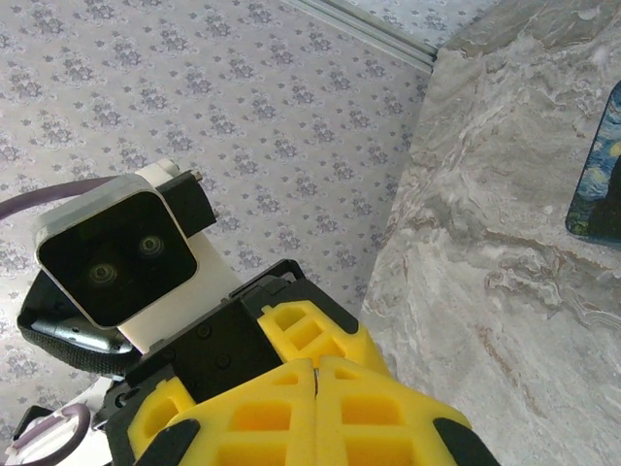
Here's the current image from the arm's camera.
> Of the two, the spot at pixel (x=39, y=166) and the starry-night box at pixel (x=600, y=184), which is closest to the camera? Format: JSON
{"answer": "starry-night box at pixel (x=600, y=184)"}
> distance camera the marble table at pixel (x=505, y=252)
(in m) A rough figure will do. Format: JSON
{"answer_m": 0.44}
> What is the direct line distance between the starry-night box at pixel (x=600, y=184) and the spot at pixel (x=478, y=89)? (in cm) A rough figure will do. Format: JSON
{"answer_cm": 37}
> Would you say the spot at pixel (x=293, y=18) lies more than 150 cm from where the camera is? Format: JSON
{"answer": false}
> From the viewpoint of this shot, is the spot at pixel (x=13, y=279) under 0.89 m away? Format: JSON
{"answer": true}
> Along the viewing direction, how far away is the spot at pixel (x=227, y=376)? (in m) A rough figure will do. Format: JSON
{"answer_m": 0.15}
